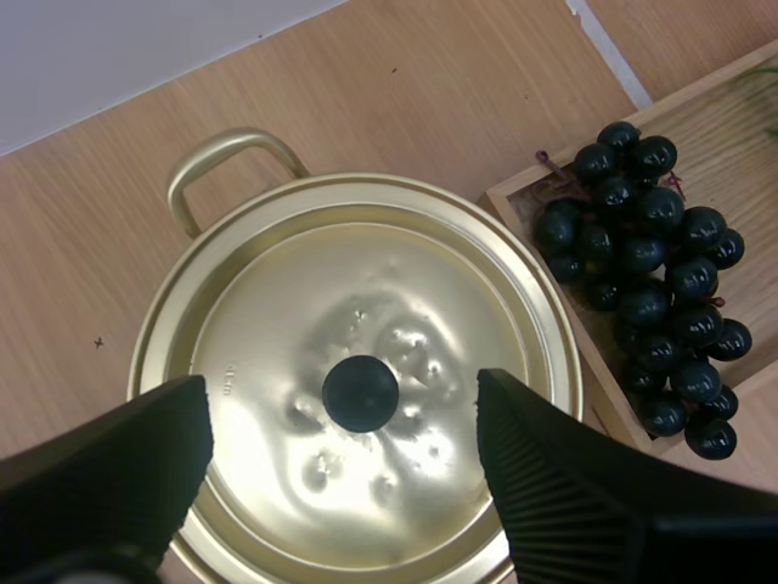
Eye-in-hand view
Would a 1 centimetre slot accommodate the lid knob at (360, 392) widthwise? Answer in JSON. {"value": false}
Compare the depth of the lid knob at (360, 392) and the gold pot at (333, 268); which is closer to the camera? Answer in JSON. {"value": "lid knob"}
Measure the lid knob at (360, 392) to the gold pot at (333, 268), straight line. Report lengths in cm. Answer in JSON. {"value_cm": 5.6}
